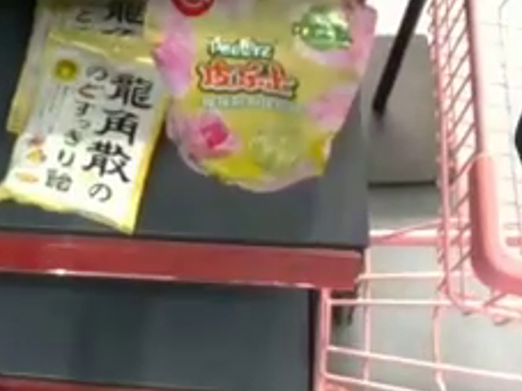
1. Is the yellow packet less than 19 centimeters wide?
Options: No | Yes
Yes
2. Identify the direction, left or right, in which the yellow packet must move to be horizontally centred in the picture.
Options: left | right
right
